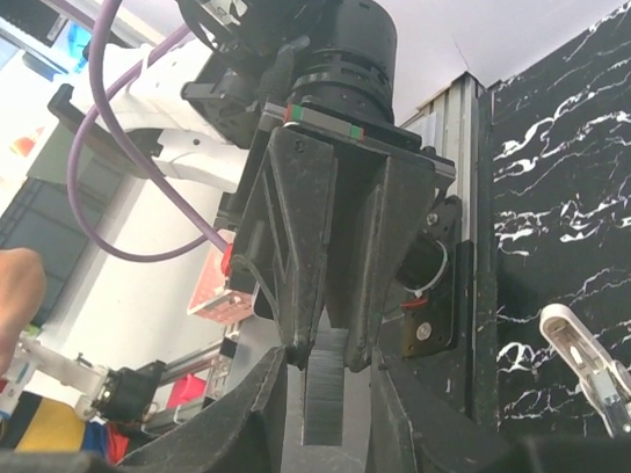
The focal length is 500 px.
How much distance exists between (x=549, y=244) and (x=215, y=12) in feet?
1.177

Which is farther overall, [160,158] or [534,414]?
[160,158]

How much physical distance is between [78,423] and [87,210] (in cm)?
154.8

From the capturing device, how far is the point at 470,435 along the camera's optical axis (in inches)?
3.10

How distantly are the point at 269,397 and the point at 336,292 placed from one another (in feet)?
0.262

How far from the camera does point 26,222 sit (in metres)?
2.155

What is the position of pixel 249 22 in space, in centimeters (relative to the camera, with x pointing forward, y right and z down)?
(23.3, -3.0, -9.8)

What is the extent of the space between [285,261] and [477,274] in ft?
1.253

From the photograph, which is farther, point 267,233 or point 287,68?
point 287,68

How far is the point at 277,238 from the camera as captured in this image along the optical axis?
0.181 metres

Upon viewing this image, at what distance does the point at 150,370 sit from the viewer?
3.478ft

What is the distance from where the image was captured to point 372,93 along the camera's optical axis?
0.763 feet

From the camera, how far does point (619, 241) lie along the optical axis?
39.7 centimetres

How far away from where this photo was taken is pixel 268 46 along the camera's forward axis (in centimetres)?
24.4

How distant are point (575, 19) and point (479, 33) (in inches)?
4.73

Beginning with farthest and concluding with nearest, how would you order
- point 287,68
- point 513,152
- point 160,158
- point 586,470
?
1. point 513,152
2. point 160,158
3. point 287,68
4. point 586,470

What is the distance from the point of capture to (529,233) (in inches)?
18.89

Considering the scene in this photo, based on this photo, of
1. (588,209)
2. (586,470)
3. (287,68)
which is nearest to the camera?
(586,470)

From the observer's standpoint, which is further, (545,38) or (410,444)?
(545,38)

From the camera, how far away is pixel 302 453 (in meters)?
0.593

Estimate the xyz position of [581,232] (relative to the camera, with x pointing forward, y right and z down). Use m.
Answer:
(0.431, 0.235, -0.004)

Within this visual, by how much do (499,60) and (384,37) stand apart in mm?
481

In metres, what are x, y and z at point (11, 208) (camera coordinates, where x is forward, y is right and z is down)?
(2.138, -1.265, -0.117)
